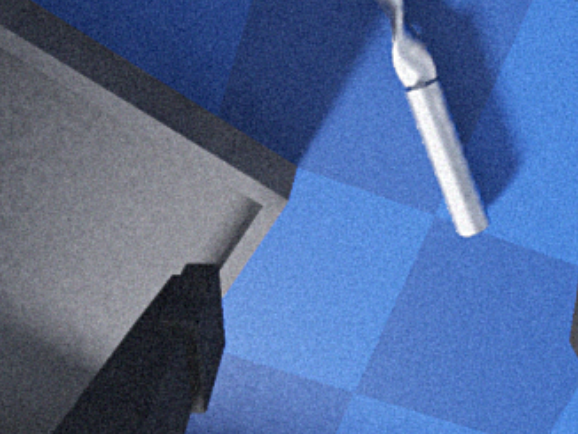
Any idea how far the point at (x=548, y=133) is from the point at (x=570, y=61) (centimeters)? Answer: 1.5
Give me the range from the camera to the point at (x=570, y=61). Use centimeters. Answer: 13.5
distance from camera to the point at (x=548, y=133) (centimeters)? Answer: 14.1
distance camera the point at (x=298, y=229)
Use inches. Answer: 6.1
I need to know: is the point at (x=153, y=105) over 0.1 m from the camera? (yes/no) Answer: Yes
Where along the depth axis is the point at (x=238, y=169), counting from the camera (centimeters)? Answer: 13.0
